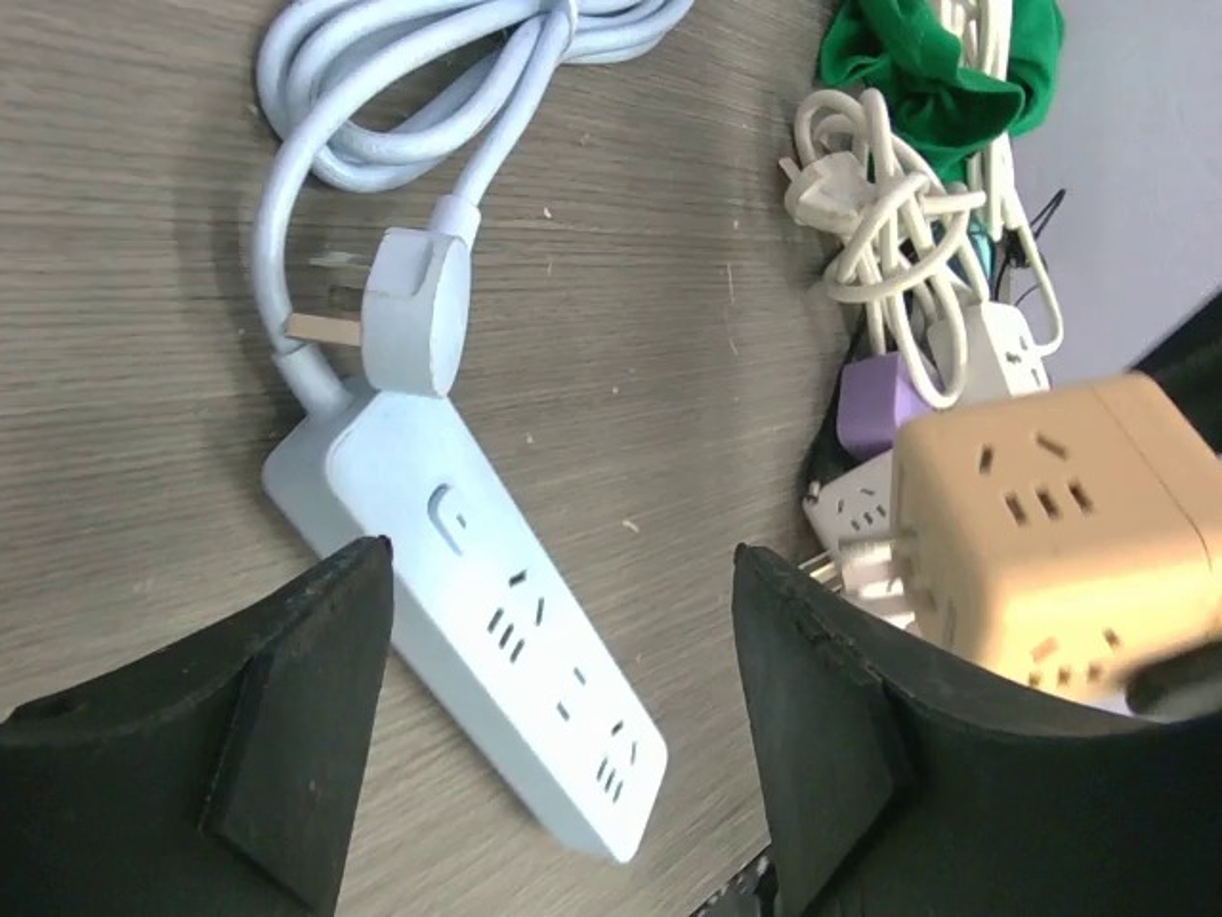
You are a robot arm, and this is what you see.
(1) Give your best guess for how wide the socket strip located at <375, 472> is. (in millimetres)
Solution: 48 millimetres
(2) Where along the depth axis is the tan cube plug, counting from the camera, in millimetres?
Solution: 159 millimetres
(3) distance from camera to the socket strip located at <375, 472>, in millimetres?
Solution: 191 millimetres
